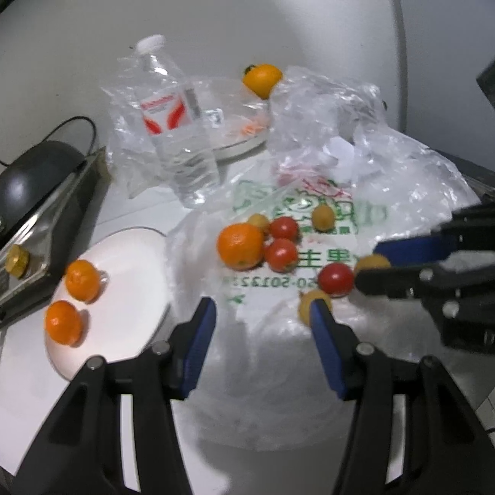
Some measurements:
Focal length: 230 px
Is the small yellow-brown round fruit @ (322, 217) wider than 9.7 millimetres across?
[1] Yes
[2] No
[1]
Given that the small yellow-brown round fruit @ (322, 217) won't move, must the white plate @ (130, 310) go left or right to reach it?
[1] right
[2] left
[1]
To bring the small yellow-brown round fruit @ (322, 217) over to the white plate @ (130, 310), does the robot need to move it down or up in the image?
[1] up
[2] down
[2]
